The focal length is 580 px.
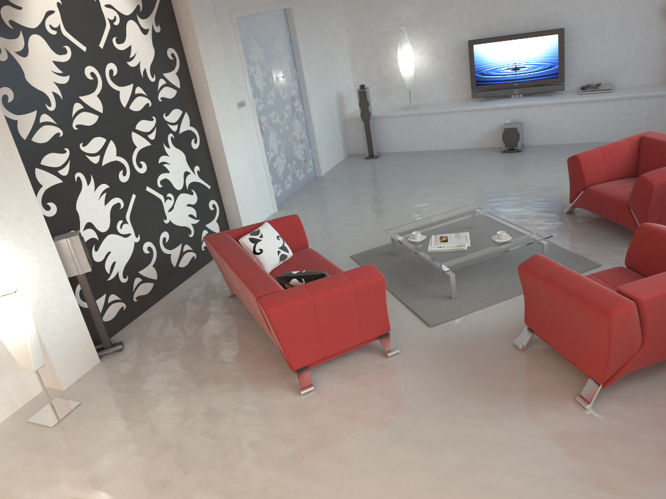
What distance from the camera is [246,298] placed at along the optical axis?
452cm

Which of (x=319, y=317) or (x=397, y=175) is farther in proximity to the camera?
(x=397, y=175)

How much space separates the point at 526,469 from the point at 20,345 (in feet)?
11.2

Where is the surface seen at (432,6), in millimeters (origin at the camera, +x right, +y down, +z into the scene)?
(1551, -3773, 8959)

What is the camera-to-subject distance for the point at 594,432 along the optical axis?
3.30 m

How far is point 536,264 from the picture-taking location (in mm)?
3840

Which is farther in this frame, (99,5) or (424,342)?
(99,5)

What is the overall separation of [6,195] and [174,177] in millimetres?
2022

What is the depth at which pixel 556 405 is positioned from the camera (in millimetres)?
3557

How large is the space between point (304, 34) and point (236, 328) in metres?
5.08

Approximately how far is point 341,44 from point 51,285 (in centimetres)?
667

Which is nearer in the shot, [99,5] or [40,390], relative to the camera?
[40,390]

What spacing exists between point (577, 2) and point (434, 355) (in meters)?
6.39

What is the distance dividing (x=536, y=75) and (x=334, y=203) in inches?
145

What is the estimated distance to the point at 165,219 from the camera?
5905 mm

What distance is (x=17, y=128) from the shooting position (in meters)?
4.42

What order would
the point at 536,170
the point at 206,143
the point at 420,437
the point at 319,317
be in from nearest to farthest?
1. the point at 420,437
2. the point at 319,317
3. the point at 206,143
4. the point at 536,170

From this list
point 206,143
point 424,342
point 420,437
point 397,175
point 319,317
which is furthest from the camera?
point 397,175

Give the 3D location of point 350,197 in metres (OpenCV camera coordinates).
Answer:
(0.24, -0.70, 7.82)

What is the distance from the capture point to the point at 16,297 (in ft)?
12.8

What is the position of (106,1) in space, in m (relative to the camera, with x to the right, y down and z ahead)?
(-2.02, -2.22, 5.16)

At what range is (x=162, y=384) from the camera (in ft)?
14.7

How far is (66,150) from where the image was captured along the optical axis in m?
4.81
